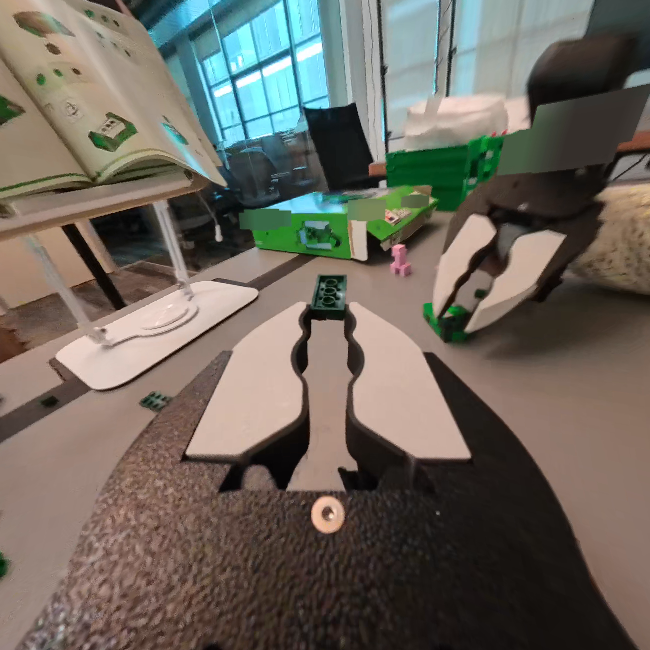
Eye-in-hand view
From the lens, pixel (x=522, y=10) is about 107.3 in away.
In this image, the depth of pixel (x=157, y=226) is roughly 128.4 in.
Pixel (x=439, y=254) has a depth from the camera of 17.0 in.
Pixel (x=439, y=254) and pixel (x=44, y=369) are 21.7 in apart.
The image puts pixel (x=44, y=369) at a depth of 12.8 in.
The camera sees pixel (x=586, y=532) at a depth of 5.1 in.
